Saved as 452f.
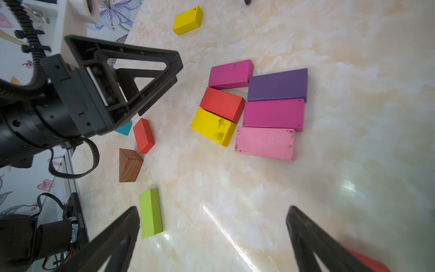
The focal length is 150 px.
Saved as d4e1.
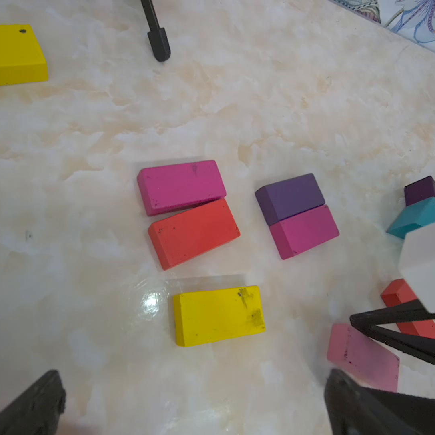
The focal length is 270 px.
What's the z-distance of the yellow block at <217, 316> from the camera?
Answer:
I'd estimate 0.174m.
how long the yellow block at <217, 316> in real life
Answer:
That's around 0.062m.
